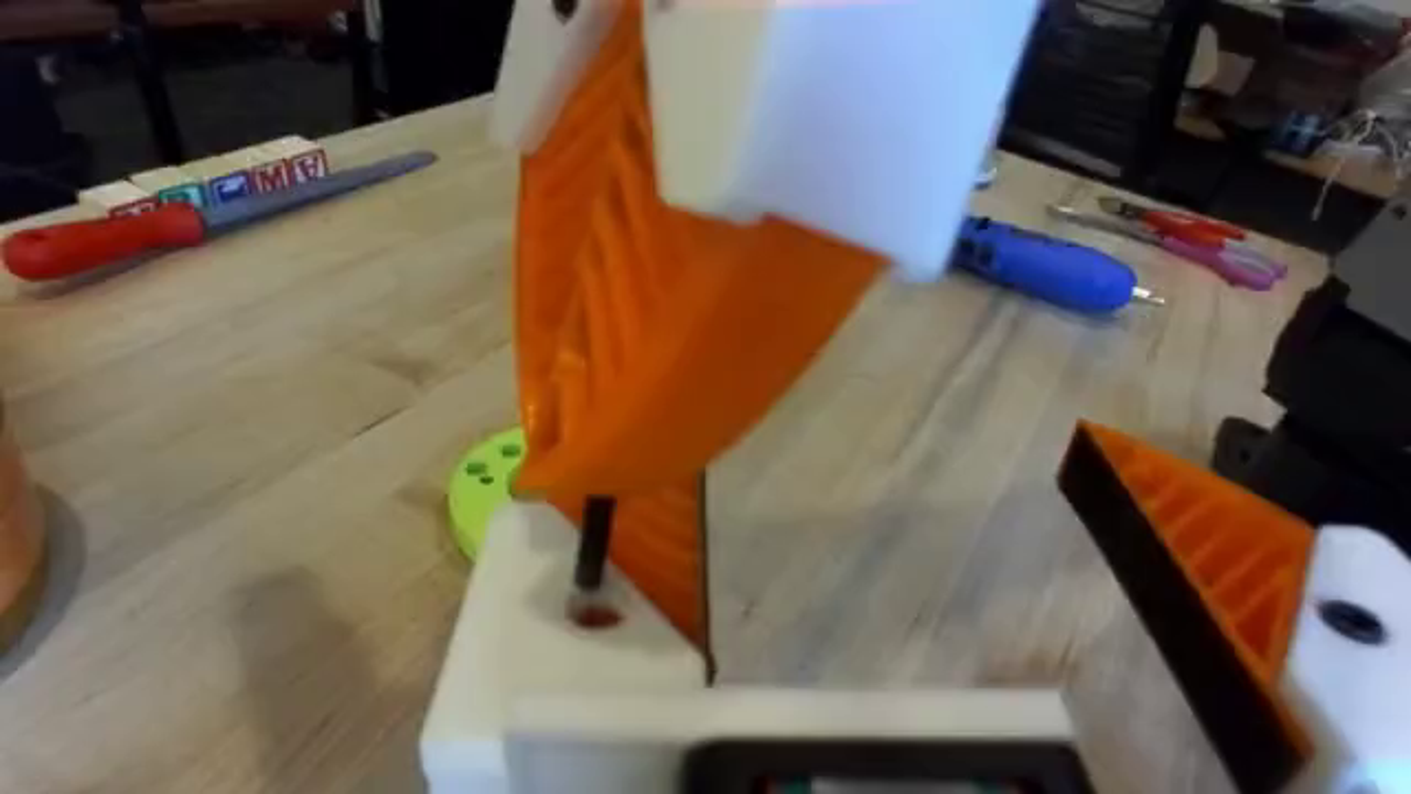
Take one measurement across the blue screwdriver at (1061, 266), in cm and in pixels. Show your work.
True size: about 4.5 cm
Endpoints: (1050, 303), (1068, 244)
Size in pixels = sqrt((1068 - 1050)^2 + (303 - 244)^2) = 62 px
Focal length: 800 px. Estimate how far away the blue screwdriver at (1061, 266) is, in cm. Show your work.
Depth = focal length * true size / size in pixels = 800 * 4.5 / 62 = 58.1 cm
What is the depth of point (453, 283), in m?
0.525
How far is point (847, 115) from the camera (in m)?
0.090
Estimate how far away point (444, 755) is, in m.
0.091
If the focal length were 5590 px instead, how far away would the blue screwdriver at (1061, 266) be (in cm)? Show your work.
Depth = focal length * true size / size in pixels = 5590 * 4.5 / 62 = 405.7 cm
